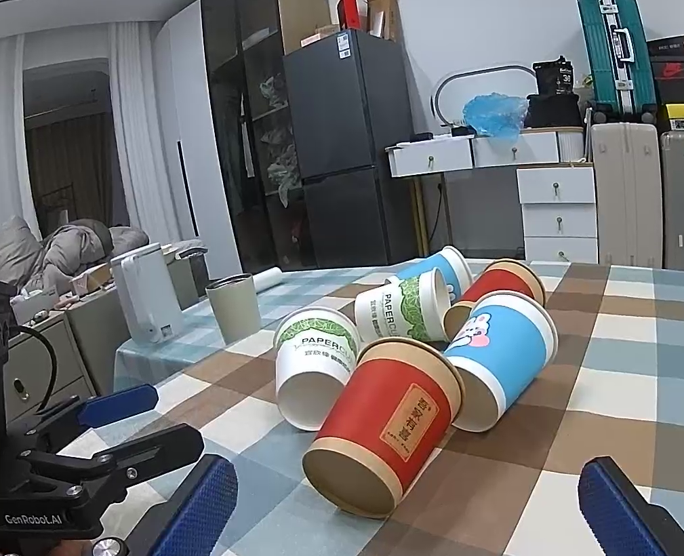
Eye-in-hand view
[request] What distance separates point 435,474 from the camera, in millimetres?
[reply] That's 223 mm.
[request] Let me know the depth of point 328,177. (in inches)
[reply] It's about 108.8 in away.
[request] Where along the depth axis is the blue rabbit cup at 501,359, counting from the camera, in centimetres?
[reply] Estimated at 24.7 cm.
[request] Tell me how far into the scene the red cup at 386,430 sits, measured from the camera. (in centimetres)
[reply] It's about 19.7 cm away.
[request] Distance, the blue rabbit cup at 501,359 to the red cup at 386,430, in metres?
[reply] Somewhere around 0.097 m.
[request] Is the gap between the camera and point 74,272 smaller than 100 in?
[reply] yes
